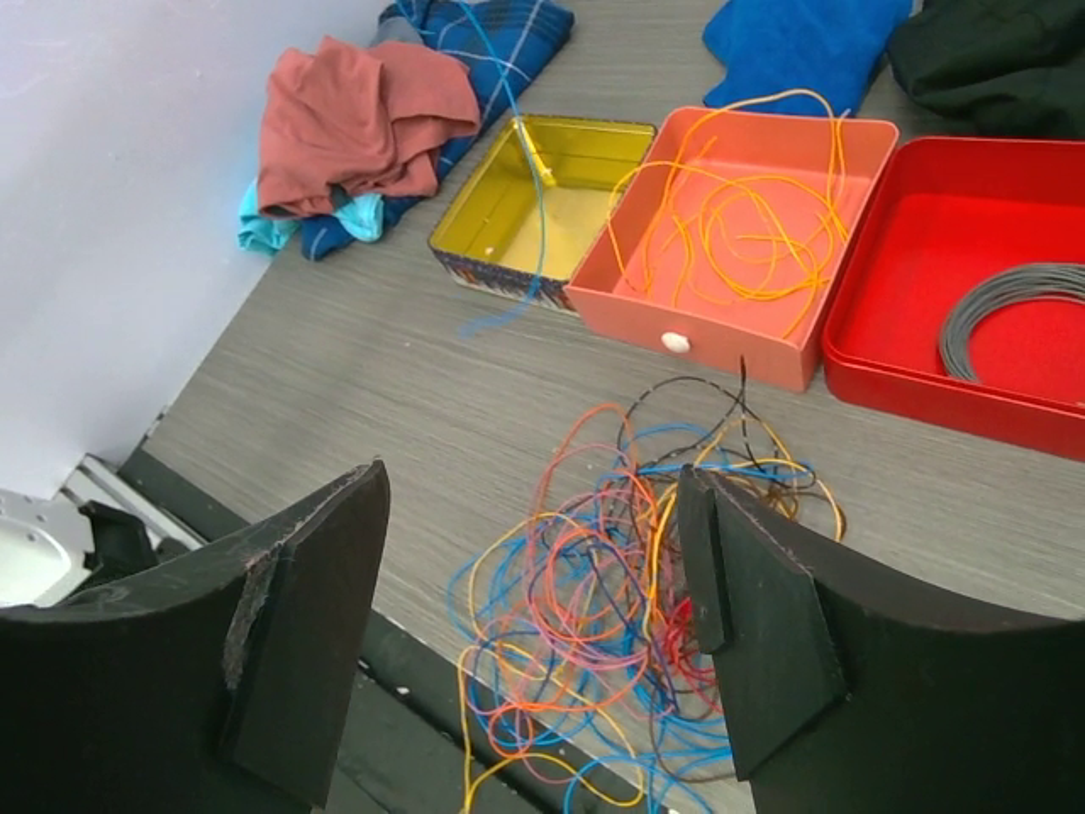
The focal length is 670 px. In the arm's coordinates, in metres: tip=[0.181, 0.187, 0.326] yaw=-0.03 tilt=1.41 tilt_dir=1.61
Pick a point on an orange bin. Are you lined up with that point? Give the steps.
Orange bin: at (714, 262)
Spot straight below the gripper: (744, 676)
Gap right in the image: about 0.019 m (measured in the arm's xy plane; from this camera angle, the point appears left of the landing spot)
Gap up in the image: about 0.318 m
Image right, in the arm's axes = (cos(yaw), sin(yaw)) = (cos(-0.03), sin(-0.03)) = (1.000, -0.030)
Image up, in the arm's axes = (-sin(yaw), cos(yaw)) = (0.030, 1.000)
Move = gap right * image right + gap up * image up = 0.019 * (1.000, -0.030) + 0.318 * (0.030, 1.000) = (0.029, 0.317) m
New position = tip + move = (0.181, 0.187) + (0.029, 0.317) = (0.210, 0.504) m
Distance to move = sqrt(0.029^2 + 0.317^2) = 0.318 m
Lined up (within 0.02 m)? 0.318 >= 0.02, so no
